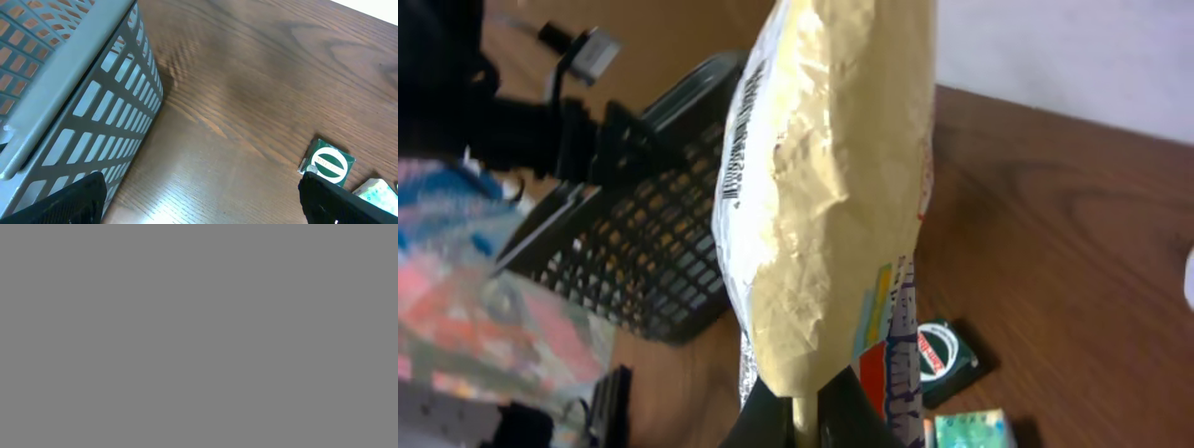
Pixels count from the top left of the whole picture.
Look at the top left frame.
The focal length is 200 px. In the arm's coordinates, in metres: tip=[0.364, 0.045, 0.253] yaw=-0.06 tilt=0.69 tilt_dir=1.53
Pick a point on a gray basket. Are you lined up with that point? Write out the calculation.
Gray basket: pixel (74, 93)
Going straight down, the gripper lands at: (202, 167)
Error right in the picture ≈ -0.073 m
Error up in the picture ≈ 0.048 m
Picture right, in the arm's axes = (cos(yaw), sin(yaw)) = (cos(-0.06), sin(-0.06)) = (0.998, -0.060)
Picture up, in the arm's axes = (-sin(yaw), cos(yaw)) = (0.060, 0.998)
Move = error right * picture right + error up * picture up = -0.073 * (0.998, -0.060) + 0.048 * (0.060, 0.998) = (-0.070, 0.052) m
Goal = tip + move = (0.364, 0.045) + (-0.070, 0.052) = (0.294, 0.097) m
Distance to move = sqrt((-0.070)^2 + 0.052^2) = 0.087 m
Lined up (within 0.02 m)? 0.087 >= 0.02, so no
